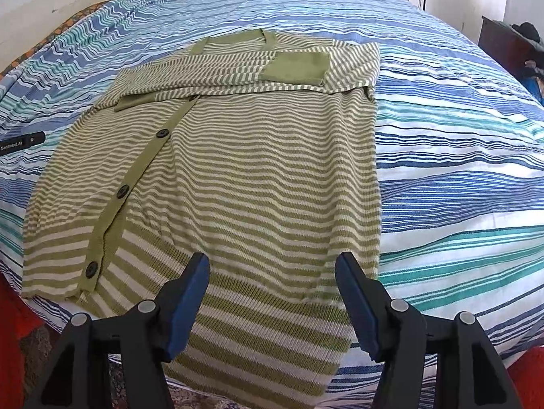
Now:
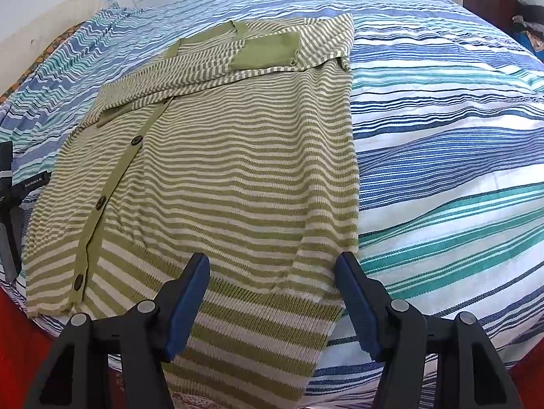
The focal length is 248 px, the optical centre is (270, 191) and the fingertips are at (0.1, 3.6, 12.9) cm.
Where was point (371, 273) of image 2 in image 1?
[388, 285]
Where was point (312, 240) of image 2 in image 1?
[337, 252]
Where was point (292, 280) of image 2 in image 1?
[320, 290]
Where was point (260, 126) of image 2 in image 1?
[293, 142]
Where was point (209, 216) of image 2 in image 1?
[244, 223]
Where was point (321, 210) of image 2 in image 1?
[346, 227]
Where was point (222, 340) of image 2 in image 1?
[257, 342]
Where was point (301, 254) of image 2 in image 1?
[327, 265]
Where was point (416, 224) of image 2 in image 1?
[427, 249]
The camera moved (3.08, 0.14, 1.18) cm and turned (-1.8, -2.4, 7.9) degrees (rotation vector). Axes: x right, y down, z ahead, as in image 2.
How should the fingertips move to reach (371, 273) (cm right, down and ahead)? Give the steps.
Same point in image 1: (388, 285)
Lens distortion: too large to triangulate
Depth by eye ≈ 11.3 cm
Right of the camera ≈ 5.1 cm
Down from the camera ≈ 4.1 cm
From the fingertips = (right, down, depth) - fingertips = (5.1, 4.1, 11.3) - (0.1, 3.6, 12.9) = (5.0, 0.5, -1.6) cm
Would the fingertips close on that exact spot? maybe
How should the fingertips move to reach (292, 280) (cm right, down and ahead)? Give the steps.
Same point in image 1: (320, 290)
Lens distortion: too large to triangulate
Depth by eye ≈ 11.3 cm
Right of the camera ≈ 1.1 cm
Down from the camera ≈ 4.2 cm
From the fingertips = (right, down, depth) - fingertips = (1.1, 4.2, 11.3) - (0.1, 3.6, 12.9) = (1.0, 0.6, -1.6) cm
Would the fingertips close on that exact spot? yes
